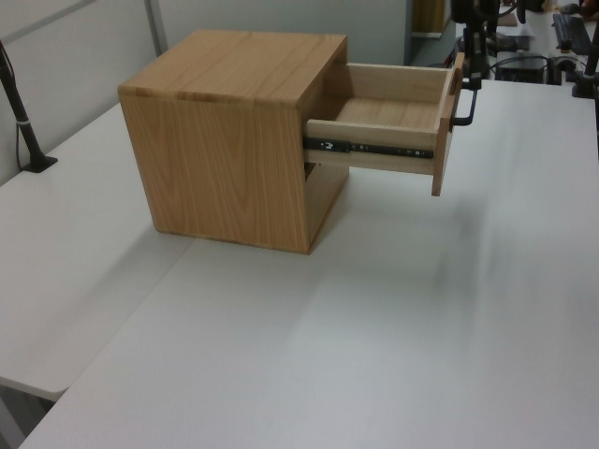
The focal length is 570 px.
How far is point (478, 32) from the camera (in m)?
0.939
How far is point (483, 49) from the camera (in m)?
0.932
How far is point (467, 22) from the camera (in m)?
0.935
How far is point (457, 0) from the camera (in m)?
0.927
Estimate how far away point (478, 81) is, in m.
1.011
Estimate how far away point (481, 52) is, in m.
0.934
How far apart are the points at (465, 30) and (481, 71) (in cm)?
7.7
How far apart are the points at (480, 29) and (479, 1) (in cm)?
4.5
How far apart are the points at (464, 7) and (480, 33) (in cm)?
5.0
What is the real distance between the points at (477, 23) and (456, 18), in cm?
3.8
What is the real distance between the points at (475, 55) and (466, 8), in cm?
7.5
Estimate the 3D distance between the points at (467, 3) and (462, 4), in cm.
0.8
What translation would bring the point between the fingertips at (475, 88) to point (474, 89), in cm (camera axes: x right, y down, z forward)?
-0.5, 0.3, -0.5
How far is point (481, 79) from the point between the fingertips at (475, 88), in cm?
2.1
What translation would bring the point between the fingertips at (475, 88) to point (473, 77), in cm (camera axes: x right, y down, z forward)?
-1.3, -1.4, -2.5
